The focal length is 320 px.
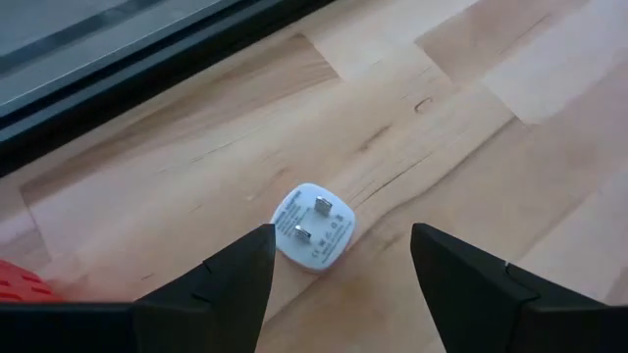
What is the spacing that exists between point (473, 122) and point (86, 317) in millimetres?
192

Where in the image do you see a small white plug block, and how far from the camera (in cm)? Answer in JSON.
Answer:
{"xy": [313, 227], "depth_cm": 11.9}

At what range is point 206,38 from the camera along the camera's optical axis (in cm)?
17.1

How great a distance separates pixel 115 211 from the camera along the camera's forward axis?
6.03 inches

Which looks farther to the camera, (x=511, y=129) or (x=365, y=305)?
(x=511, y=129)

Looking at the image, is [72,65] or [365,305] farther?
[72,65]

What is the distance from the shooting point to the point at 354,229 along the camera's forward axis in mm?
156

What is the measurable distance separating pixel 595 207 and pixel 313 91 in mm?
164

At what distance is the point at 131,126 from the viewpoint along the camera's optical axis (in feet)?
0.55

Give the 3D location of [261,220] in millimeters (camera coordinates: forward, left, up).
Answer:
(156, 27, -20)

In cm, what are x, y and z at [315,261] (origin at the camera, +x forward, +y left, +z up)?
(11.7, 0.0, -3.0)

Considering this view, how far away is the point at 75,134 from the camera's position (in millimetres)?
163

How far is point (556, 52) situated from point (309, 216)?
19.9cm

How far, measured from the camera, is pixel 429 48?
0.20 meters

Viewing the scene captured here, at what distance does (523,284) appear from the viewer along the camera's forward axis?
0.06 m

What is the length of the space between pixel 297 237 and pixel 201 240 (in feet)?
0.19

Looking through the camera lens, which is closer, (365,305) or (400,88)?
(365,305)

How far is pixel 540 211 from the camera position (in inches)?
6.48
